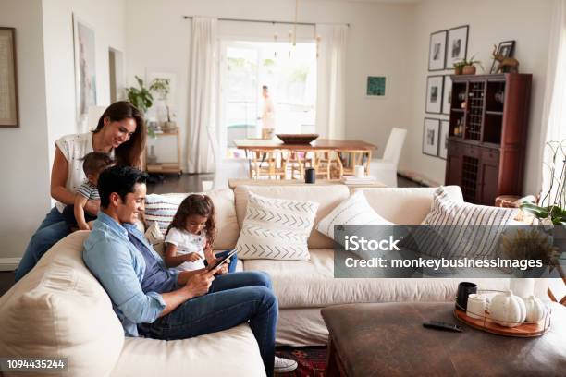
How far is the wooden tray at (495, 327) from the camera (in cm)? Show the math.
Edge pixels: (454, 316), (550, 325)
True size across the view ≈ 39.7 cm
Size in pixels = sqrt((550 - 454)^2 + (325 - 316)^2) = 96 px
Focal length ≈ 530 px
Depth = focal length * true size / size in pixels = 530 * 39.7 / 96 = 219.2 cm
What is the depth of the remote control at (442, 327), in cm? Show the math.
Edge pixels: (422, 323), (462, 329)
True size across the view ≈ 16.3 cm
Size in pixels = sqrt((462 - 422)^2 + (329 - 323)^2) = 40 px
Depth = focal length * true size / size in pixels = 530 * 16.3 / 40 = 216.0 cm
